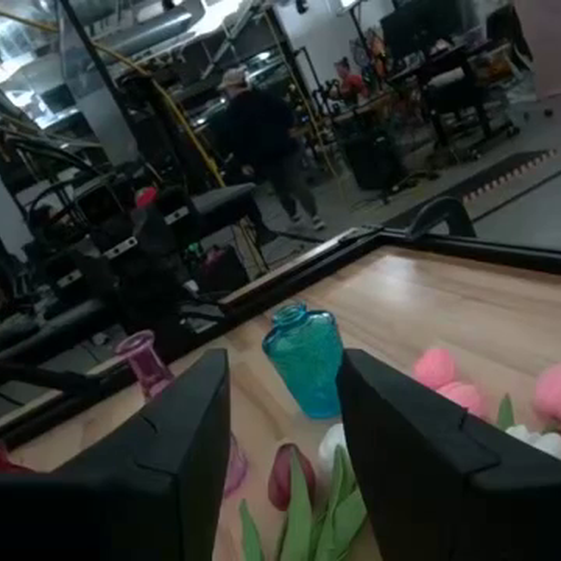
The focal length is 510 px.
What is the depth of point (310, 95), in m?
4.959
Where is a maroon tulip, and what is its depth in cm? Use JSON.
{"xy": [279, 480], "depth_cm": 35.5}
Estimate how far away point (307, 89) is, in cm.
495.7
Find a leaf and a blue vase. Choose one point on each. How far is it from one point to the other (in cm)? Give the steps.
Leaf: at (253, 538), depth ≈ 34.2 cm
Blue vase: at (304, 348), depth ≈ 42.1 cm
Gap across the image ≈ 12.7 cm
Depth gap = 42.1 − 34.2 = 7.9 cm
Total distance = √(gap across the image² + depth gap²) = √(12.7² + 7.9²) = 15.0 cm
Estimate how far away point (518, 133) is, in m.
4.365
